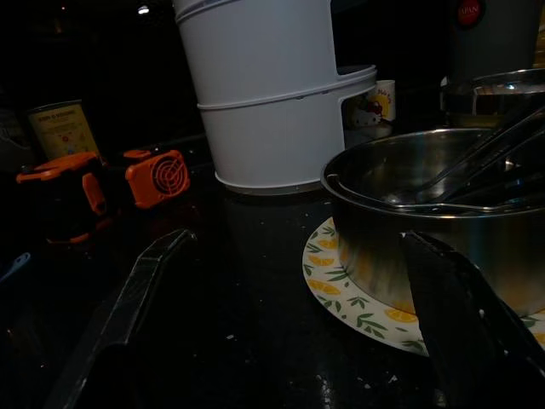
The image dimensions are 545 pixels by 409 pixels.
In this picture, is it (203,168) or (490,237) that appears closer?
(490,237)

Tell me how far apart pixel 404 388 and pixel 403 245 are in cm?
9.0

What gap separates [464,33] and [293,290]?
49.4 centimetres

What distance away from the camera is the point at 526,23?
1.610 feet

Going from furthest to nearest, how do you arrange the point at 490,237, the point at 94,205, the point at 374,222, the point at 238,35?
1. the point at 94,205
2. the point at 238,35
3. the point at 374,222
4. the point at 490,237

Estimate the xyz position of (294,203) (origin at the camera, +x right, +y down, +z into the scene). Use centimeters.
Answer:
(2.1, 0.3, 38.1)

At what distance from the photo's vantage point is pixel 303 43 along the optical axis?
0.343m

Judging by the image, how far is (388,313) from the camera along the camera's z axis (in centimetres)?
19.2

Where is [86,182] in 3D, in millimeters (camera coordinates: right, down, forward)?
(-214, -20, 393)

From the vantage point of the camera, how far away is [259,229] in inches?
13.27

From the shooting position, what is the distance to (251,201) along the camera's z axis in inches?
16.06

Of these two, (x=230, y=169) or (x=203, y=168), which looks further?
(x=203, y=168)

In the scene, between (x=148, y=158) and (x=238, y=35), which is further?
(x=148, y=158)

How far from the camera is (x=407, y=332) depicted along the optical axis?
17.6 centimetres

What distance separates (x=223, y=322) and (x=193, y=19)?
0.306 metres

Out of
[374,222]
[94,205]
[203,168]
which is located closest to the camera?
[374,222]

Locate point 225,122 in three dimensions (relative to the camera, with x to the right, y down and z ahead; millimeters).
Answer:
(-57, -89, 398)

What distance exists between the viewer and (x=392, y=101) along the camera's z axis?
0.536 m

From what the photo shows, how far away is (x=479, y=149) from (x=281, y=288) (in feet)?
0.521

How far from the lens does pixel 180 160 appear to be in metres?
0.459

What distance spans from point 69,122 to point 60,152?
4.4cm

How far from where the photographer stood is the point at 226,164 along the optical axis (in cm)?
43.0

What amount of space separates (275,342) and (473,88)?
398mm
